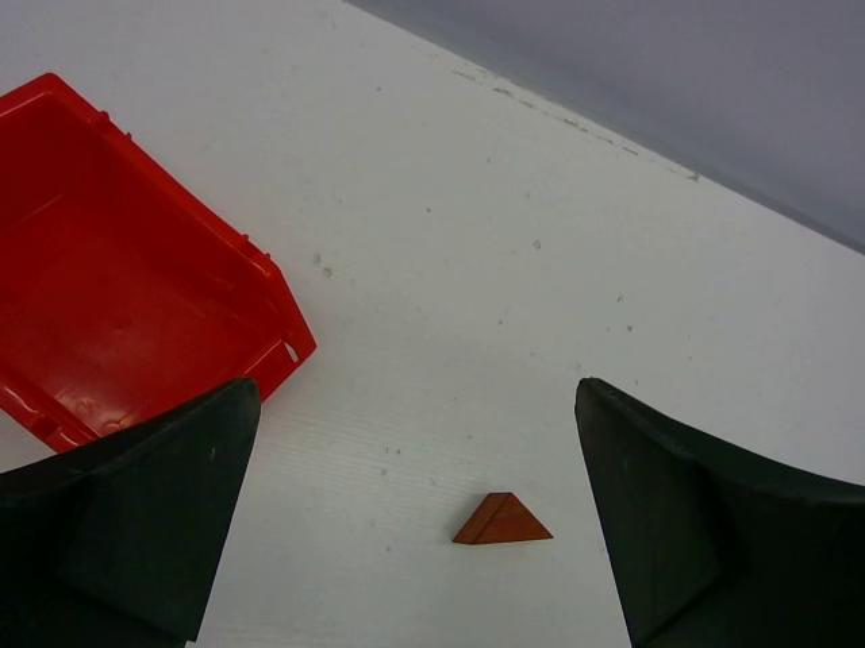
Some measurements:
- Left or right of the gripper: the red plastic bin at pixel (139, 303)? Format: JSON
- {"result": "left"}
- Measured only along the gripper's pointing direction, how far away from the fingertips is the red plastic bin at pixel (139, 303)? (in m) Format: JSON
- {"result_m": 0.135}
